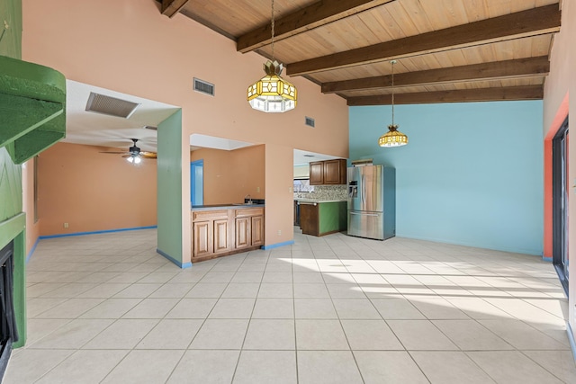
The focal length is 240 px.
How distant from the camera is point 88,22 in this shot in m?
2.70

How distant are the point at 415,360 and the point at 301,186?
678 cm

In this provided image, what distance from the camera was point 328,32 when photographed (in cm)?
371

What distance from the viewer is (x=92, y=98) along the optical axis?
3059mm

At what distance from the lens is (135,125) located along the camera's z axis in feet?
14.3

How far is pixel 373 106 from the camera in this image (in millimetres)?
6477

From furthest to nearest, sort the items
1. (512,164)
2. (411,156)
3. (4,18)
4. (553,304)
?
(411,156) → (512,164) → (553,304) → (4,18)

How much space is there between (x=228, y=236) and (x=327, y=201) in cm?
292

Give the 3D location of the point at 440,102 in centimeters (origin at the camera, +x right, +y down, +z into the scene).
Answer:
(352, -205, 550)

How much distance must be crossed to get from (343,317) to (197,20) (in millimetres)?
4452

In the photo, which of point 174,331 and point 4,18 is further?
point 174,331

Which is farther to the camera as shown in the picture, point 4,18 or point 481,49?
point 481,49

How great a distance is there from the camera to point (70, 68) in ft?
8.45

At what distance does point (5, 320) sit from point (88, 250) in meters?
3.60

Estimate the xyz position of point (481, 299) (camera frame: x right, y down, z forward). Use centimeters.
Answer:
(215, 119, 264)

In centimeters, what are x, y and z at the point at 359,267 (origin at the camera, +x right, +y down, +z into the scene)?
(112, 119, 375)

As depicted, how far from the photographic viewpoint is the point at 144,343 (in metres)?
1.85

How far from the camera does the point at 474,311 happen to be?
239 cm

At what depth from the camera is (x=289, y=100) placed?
7.70 feet

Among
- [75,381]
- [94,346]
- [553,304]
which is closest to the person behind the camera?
[75,381]

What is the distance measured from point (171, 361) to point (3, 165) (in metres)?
1.56

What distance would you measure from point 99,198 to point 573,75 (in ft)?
29.1
